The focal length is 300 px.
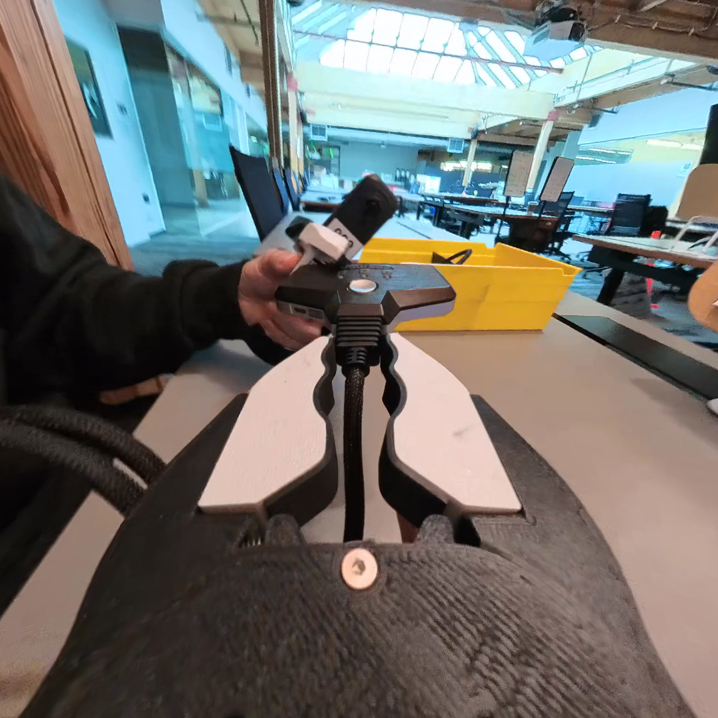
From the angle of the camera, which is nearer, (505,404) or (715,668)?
(715,668)

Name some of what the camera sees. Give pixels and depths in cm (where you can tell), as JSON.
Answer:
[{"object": "braided black cable", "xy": [353, 427]}, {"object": "black strip", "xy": [641, 349], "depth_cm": 45.6}, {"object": "table", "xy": [544, 408], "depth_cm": 31.1}, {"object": "yellow bin", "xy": [505, 287], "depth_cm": 43.1}, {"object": "switch", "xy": [408, 283], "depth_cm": 16.5}]

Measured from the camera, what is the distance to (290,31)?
4.519 m

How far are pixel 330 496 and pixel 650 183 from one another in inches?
283.62

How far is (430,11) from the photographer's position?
153.87 inches

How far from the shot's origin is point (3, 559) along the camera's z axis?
0.202 m

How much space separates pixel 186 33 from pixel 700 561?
6674 millimetres

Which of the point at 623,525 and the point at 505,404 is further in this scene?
the point at 505,404

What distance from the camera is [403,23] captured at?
4679mm

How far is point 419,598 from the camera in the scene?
46 millimetres

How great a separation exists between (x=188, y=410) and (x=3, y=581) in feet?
0.479

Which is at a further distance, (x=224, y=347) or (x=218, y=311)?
(x=224, y=347)

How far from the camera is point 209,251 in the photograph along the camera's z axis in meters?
3.963

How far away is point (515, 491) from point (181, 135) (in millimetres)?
6081

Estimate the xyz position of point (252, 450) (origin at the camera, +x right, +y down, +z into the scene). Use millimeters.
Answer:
(-26, 23, 75)

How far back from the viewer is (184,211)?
193.54 inches

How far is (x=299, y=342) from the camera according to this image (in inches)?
10.98

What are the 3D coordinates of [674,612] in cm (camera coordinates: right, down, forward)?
(16.9, 13.6, 16.1)
